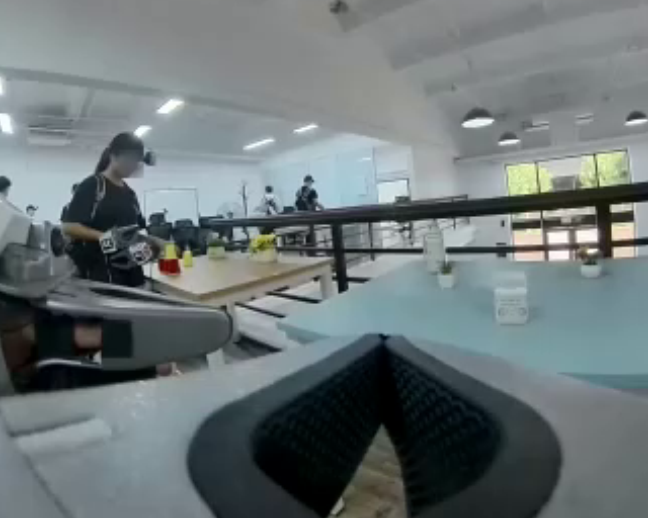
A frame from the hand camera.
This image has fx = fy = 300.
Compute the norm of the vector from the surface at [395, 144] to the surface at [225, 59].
Roughly 3.76 m in a straight line.

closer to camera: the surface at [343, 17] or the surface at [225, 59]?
That would be the surface at [225, 59].

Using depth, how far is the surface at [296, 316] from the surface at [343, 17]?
About 4.43 m, straight-line.

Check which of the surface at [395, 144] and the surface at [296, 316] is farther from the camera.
I think the surface at [395, 144].

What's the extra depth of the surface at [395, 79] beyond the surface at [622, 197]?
Looks like 4.06 m.

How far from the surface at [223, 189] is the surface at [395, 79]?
Looks like 3.95 m.

